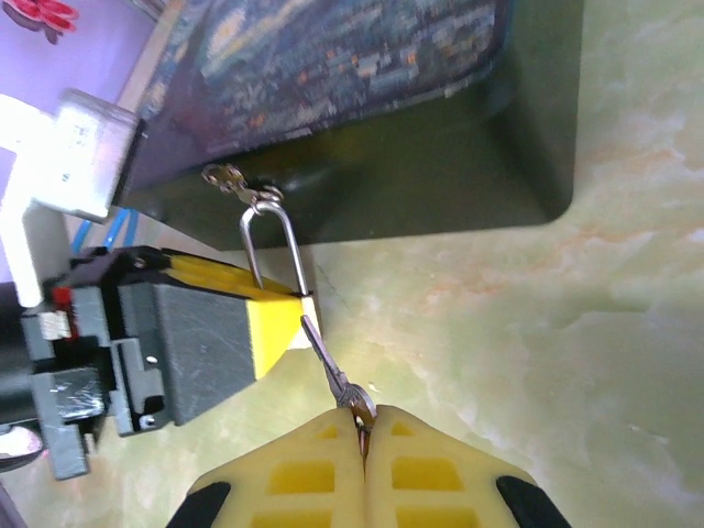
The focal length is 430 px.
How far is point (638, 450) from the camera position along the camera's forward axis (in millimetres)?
128

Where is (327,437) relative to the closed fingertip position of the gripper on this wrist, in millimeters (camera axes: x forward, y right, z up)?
(-15, -7, 5)

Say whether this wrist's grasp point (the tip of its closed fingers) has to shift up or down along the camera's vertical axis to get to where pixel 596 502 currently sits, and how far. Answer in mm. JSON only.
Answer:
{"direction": "down", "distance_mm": 36}

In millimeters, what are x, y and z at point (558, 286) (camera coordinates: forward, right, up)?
(160, 76, -8)

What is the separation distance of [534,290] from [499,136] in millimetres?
68

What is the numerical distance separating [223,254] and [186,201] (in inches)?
3.39

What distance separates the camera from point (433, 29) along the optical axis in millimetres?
121

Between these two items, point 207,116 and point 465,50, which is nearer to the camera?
point 465,50

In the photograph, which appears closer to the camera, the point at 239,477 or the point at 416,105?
the point at 239,477

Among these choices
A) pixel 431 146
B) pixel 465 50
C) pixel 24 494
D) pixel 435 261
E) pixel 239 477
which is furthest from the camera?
pixel 24 494

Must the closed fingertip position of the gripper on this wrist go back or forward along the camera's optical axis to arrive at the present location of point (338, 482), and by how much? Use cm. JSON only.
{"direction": "back", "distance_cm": 2.9}

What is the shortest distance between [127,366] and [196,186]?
0.282 feet

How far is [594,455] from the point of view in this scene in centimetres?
13.3

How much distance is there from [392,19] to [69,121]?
115 millimetres

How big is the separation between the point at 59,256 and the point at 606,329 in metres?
0.21

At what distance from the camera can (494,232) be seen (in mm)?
184

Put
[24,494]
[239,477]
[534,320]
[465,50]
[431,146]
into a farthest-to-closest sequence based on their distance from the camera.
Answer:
[24,494], [534,320], [431,146], [465,50], [239,477]

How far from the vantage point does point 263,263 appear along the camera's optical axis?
0.28 m

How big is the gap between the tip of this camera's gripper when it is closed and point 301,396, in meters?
0.13

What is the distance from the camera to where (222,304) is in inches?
6.64

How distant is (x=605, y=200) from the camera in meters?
0.16

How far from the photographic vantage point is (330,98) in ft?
0.46

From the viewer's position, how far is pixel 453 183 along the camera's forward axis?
152mm

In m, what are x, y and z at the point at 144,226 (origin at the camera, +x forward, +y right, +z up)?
(0.413, -0.204, 0.037)

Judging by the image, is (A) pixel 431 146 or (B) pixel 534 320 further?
(B) pixel 534 320

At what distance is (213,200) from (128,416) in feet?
0.35

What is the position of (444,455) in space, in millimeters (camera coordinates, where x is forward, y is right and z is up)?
(71, 15, -32)
